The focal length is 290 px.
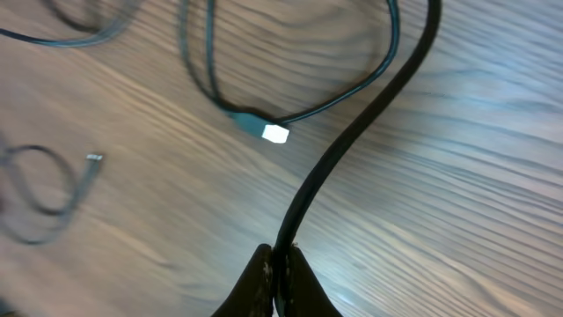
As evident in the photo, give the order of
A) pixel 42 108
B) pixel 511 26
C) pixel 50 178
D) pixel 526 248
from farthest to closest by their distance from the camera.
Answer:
pixel 50 178 → pixel 42 108 → pixel 526 248 → pixel 511 26

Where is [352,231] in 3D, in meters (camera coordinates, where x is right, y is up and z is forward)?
(0.056, -0.058, 0.228)

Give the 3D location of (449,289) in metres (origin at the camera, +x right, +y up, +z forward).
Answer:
(0.127, -0.099, 0.215)

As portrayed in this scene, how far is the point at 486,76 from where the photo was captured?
0.572 feet

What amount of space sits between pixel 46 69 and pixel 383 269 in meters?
0.374

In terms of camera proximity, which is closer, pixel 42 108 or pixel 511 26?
pixel 511 26

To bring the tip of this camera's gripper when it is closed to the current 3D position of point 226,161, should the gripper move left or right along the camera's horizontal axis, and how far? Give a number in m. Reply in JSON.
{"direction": "left", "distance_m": 0.048}

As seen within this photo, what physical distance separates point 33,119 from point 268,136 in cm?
27.9

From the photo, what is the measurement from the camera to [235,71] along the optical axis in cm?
22.6

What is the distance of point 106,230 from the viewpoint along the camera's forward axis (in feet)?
1.065

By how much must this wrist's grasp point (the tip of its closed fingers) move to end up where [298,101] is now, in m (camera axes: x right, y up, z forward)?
(0.013, 0.077, 0.121)

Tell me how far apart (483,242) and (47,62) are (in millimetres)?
419

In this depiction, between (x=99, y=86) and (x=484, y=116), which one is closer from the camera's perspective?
(x=484, y=116)

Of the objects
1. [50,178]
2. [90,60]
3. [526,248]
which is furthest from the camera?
[50,178]

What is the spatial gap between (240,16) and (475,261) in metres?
0.249

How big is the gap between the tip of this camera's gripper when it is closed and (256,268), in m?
0.022

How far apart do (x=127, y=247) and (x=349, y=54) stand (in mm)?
308

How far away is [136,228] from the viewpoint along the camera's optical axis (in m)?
0.307

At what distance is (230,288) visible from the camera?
286 mm

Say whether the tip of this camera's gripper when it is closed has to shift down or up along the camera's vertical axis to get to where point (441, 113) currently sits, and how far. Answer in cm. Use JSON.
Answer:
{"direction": "up", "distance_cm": 6.4}

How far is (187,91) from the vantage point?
244 mm

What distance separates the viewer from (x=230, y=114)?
0.236 metres

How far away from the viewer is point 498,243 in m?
0.196

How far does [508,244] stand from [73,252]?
45.1 cm

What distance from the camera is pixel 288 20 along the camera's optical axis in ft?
0.668

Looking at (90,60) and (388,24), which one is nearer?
(388,24)

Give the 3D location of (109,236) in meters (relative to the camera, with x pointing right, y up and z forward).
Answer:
(-0.198, -0.089, 0.325)
